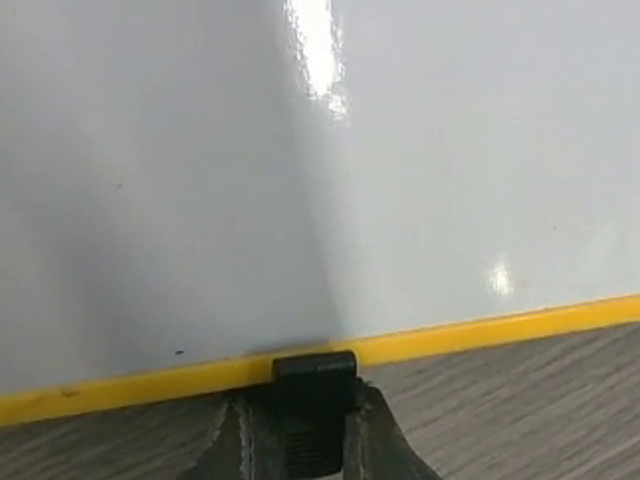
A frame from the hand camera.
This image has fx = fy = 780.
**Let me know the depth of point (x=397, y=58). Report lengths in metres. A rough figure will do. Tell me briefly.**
Point (x=397, y=58) lies at roughly 0.13 metres from the camera.

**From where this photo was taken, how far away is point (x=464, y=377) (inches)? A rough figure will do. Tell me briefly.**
In camera coordinates, point (x=464, y=377) has a depth of 6 inches.

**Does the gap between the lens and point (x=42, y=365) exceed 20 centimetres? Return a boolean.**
False

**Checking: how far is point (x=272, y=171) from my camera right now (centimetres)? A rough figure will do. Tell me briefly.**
From the viewpoint of this photo, point (x=272, y=171) is 13 centimetres away.

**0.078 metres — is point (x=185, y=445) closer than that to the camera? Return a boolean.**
False

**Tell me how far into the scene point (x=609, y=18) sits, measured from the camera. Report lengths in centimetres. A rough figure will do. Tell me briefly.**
The distance from the camera to point (x=609, y=18) is 13 centimetres.

